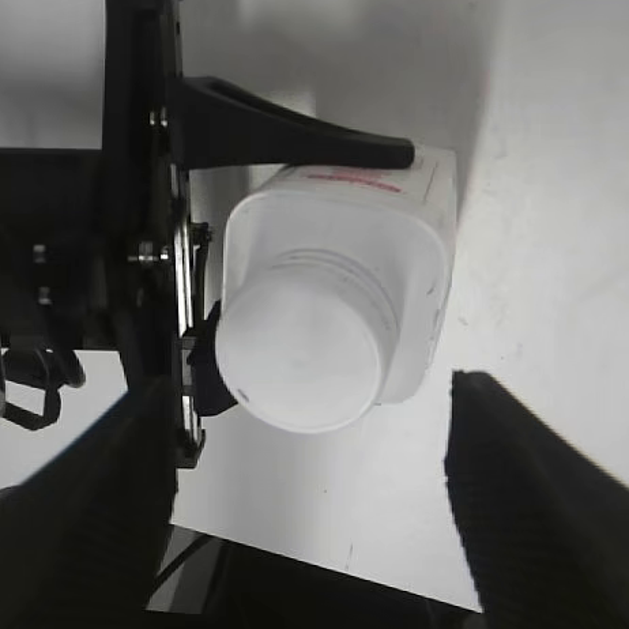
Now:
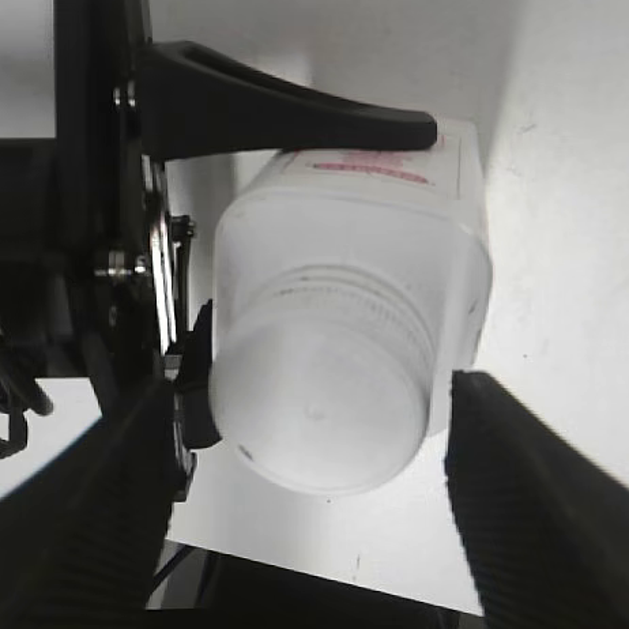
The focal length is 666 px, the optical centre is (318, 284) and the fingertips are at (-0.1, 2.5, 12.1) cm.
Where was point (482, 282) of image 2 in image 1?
[441, 270]
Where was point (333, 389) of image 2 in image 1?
[312, 342]
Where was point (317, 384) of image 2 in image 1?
[300, 338]
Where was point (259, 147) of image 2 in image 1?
[265, 162]
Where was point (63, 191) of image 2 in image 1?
[105, 190]
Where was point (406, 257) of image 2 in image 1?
[376, 246]
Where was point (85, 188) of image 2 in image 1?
[123, 189]
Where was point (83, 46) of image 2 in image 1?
[129, 74]
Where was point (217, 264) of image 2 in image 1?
[226, 252]
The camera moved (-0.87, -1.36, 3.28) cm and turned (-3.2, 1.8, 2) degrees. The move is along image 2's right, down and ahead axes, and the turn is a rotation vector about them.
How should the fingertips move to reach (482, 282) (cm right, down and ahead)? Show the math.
Same point in image 1: (441, 270)
Lens distortion: small
Without the rotation = (441, 270) rotated by (3.2, -1.8, -2) degrees = (419, 229)
Parallax in x = 419 - 482 = -63 px
Pixels from centre = 419 - 318 = 101 px
Depth = (focal length * move right - pixels from centre * move ahead) / parallax = (666 * (-0.87) - 101 * 3.28) / (-63) = (-579.42 - 331.28) / (-63) = -910.7 / (-63) = 14.5 cm
Right of the camera = (x - centre x) * depth / focal length = (482 - 318) * 14.5 / 666 = 3.6 cm
Down from the camera = (y - centre y) * depth / focal length = (282 - 284) * 14.5 / 666 = 0.0 cm
From the fingertips = (right, down, depth) - fingertips = (3.6, 0.0, 14.5) - (-0.1, 2.5, 12.1) = (3.7, -2.5, 2.4) cm
Between the fingers? no
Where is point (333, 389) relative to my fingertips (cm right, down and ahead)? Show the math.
Same point in image 1: (312, 342)
Lens distortion: small
Without the rotation = (312, 342) rotated by (3.2, -1.8, -2) degrees = (292, 305)
Parallax in y = 305 - 389 = -84 px
Pixels from centre = 305 - 284 = 21 px
Depth = (focal length * move down - pixels from centre * move ahead) / parallax = (666 * (-1.36) - 21 * 3.28) / (-84) = (-905.76 - 68.88) / (-84) = -974.64 / (-84) = 11.6 cm
Right of the camera = (x - centre x) * depth / focal length = (333 - 318) * 11.6 / 666 = 0.3 cm
Down from the camera = (y - centre y) * depth / focal length = (389 - 284) * 11.6 / 666 = 1.8 cm
From the fingertips = (right, down, depth) - fingertips = (0.3, 1.8, 11.6) - (-0.1, 2.5, 12.1) = (0.4, -0.7, -0.5) cm
Between the fingers? yes
